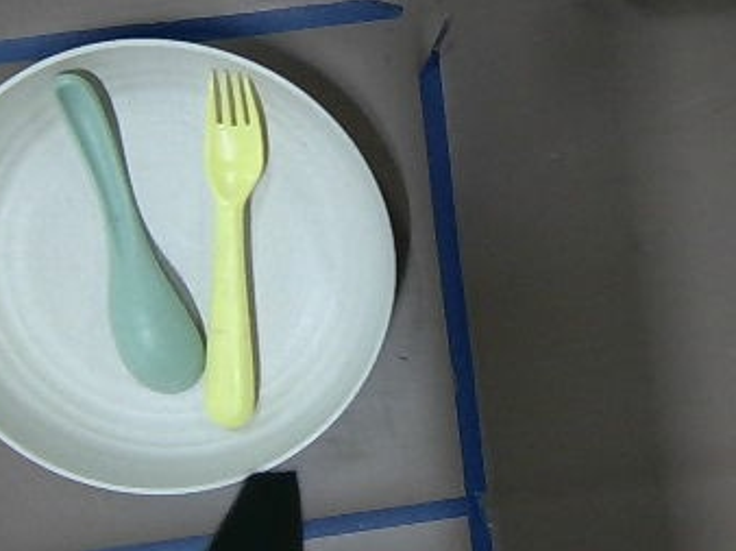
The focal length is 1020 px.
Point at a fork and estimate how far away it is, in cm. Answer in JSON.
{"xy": [234, 136], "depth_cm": 45.4}
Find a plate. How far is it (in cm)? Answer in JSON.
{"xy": [11, 234], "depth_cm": 46.1}
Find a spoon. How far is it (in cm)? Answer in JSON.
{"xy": [157, 334], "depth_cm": 46.7}
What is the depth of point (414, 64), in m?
0.47
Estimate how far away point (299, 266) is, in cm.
47.9
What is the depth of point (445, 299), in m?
0.49
